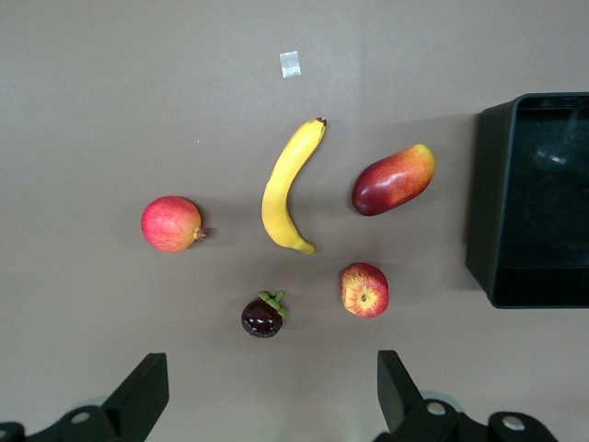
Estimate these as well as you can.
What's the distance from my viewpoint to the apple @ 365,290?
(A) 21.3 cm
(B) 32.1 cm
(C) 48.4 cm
C
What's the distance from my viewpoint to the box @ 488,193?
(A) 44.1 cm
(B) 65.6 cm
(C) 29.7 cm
A
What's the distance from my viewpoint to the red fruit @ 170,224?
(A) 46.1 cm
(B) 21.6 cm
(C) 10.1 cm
A
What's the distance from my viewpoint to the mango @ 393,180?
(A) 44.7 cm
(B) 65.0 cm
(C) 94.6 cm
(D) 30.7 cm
A
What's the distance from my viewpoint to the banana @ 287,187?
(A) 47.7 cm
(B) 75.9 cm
A
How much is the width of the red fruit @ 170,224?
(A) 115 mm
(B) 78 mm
B
